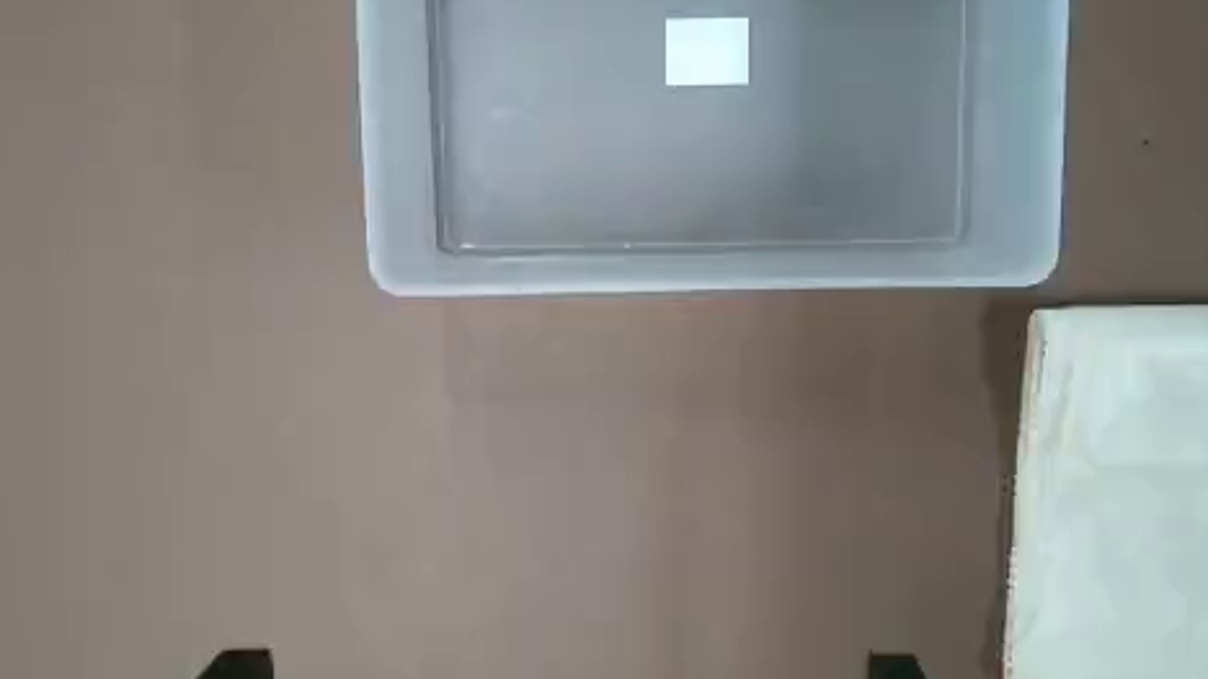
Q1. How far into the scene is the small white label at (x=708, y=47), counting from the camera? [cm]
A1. 55.4 cm

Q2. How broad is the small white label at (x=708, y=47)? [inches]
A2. 1.7 in

